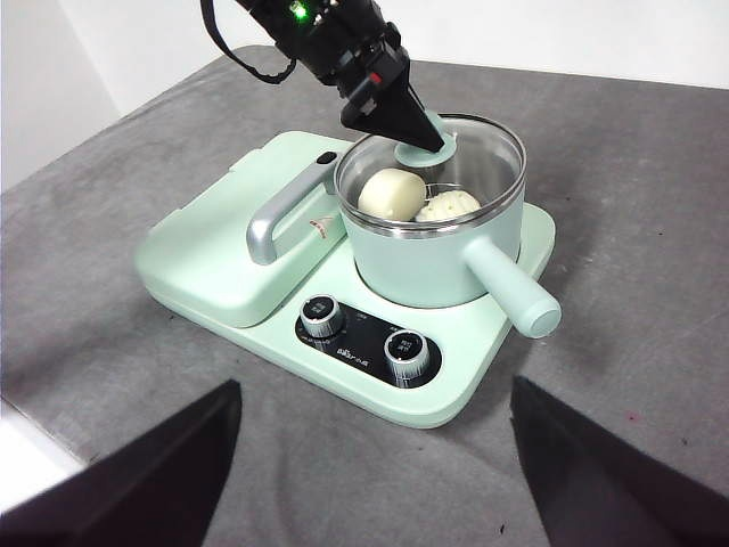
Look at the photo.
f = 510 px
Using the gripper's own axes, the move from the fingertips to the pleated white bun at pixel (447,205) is 2.4 inches right, 1.1 inches down and 12.1 inches forward.
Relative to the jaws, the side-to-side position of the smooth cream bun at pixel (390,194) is 0.5 inches right.
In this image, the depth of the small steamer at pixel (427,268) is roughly 15.6 inches.
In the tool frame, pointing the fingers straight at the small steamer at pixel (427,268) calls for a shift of 1.6 inches right and 2.7 inches down.
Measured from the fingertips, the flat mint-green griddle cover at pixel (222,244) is 15.5 inches away.
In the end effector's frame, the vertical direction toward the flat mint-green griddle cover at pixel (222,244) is down.
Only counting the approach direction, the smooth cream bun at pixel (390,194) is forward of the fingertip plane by 13.0 inches.
